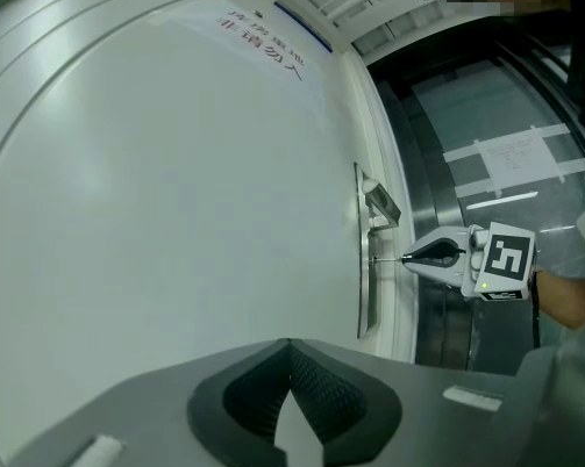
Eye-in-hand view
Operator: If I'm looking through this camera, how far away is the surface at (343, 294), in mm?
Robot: About 239 mm.
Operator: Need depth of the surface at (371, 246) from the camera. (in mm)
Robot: The camera is 307 mm from the surface at (371, 246).
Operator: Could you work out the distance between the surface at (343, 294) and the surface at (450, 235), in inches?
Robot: Somewhere around 7.7 in.
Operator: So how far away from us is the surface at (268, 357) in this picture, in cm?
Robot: 7.6 cm, roughly.
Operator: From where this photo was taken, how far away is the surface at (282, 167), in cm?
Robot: The camera is 20.3 cm from the surface at (282, 167).
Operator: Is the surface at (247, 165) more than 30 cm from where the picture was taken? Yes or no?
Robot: No.
